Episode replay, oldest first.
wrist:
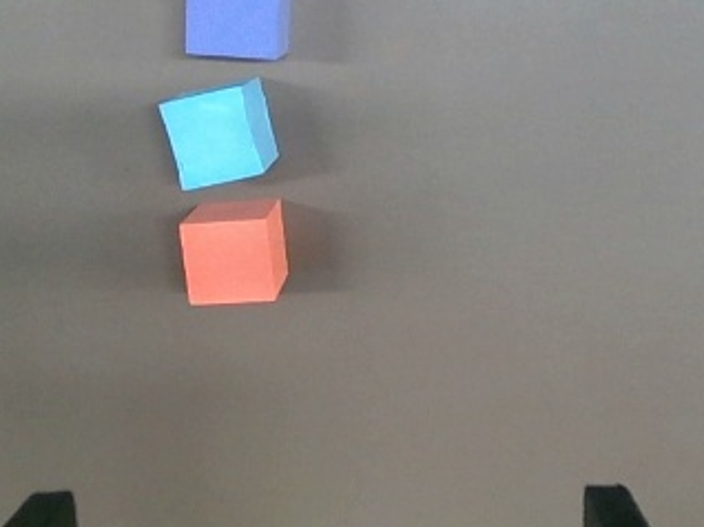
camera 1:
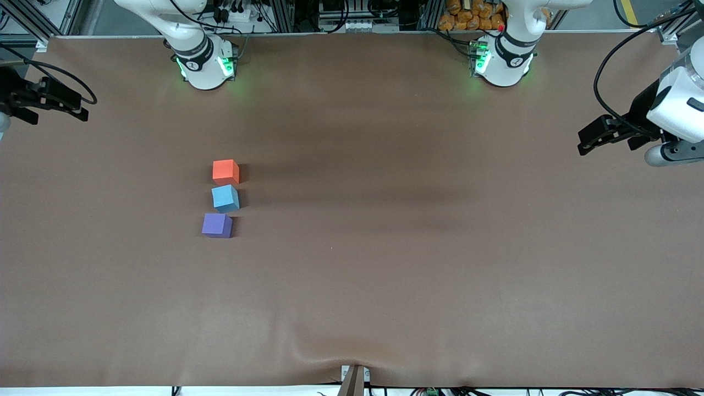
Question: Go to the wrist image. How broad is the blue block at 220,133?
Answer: Approximately 7 cm.

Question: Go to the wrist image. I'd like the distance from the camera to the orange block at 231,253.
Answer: Approximately 60 cm.

